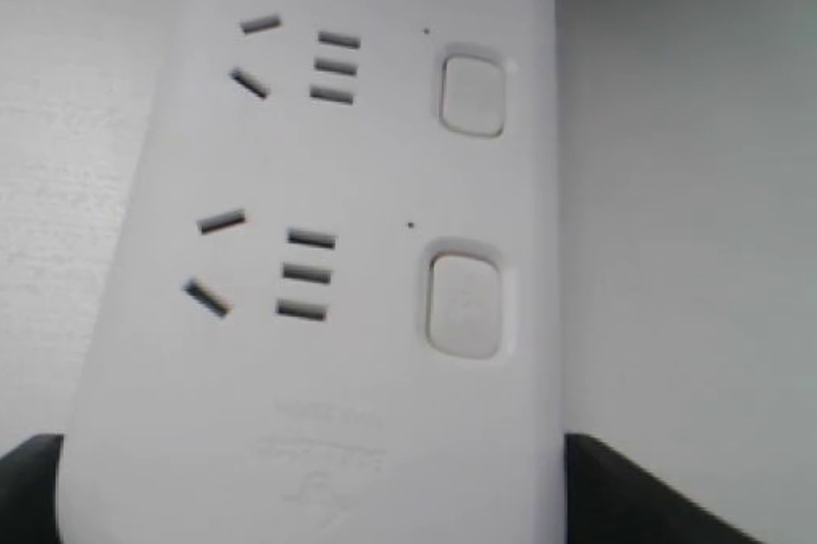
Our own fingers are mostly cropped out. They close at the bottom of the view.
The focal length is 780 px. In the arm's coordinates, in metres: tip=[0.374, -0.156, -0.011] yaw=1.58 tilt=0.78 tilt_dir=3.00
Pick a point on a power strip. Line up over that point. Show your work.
Power strip: at (315, 444)
Where the gripper would land: (318, 523)
Offset right in the picture: about -0.003 m
Offset up in the picture: about 0.008 m
Picture right, in the arm's axes = (cos(yaw), sin(yaw)) = (cos(1.58), sin(1.58)) = (-0.009, 1.000)
Picture up, in the arm's axes = (-sin(yaw), cos(yaw)) = (-1.000, -0.009)
Move = offset right * picture right + offset up * picture up = -0.003 * (-0.009, 1.000) + 0.008 * (-1.000, -0.009) = (-0.008, -0.003) m
New position = tip + move = (0.374, -0.156) + (-0.008, -0.003) = (0.366, -0.159) m
Distance to move = sqrt((-0.008)^2 + (-0.003)^2) = 0.009 m
Lined up to begin with (within 0.02 m)? 0.009 < 0.02, so yes
